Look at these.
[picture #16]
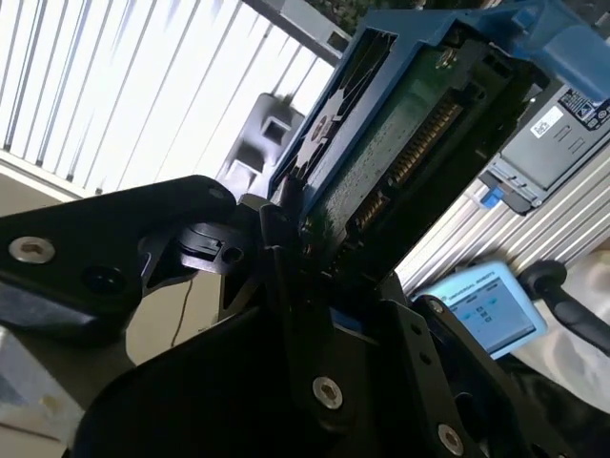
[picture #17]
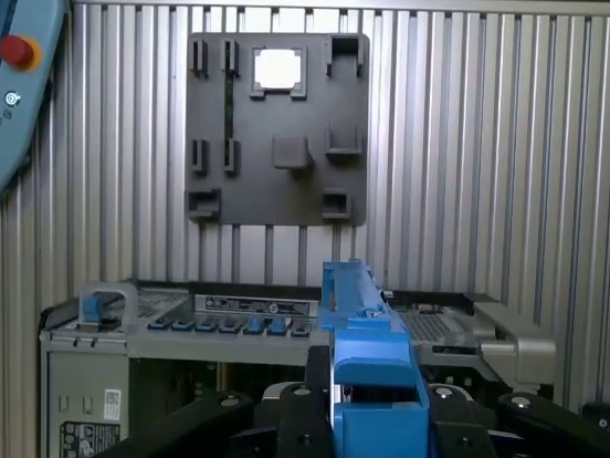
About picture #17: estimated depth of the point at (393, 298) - 48.8 centimeters
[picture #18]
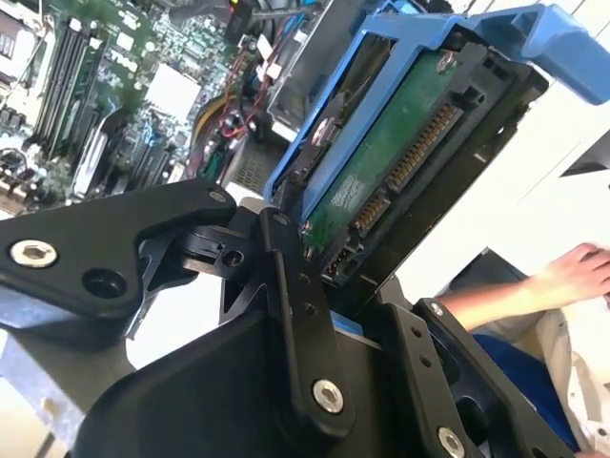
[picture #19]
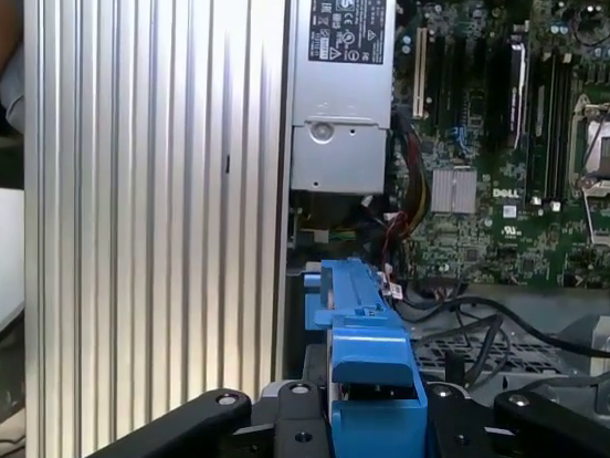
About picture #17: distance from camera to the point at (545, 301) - 50.1 centimeters
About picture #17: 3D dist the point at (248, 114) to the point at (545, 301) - 40.8 centimeters
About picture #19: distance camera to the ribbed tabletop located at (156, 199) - 48.9 centimeters
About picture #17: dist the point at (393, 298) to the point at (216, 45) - 34.8 centimeters
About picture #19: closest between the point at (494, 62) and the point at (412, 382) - The point at (412, 382)
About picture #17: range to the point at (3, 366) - 53.7 centimeters
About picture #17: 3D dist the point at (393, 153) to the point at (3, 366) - 53.1 centimeters
